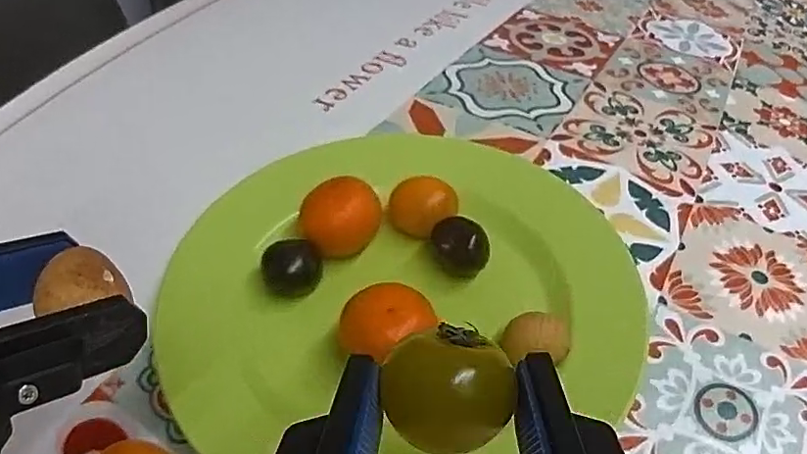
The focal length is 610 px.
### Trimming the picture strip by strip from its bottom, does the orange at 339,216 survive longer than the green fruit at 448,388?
yes

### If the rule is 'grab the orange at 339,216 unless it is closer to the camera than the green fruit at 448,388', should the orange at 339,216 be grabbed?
yes

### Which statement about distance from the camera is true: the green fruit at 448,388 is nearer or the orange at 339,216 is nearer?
the green fruit is nearer

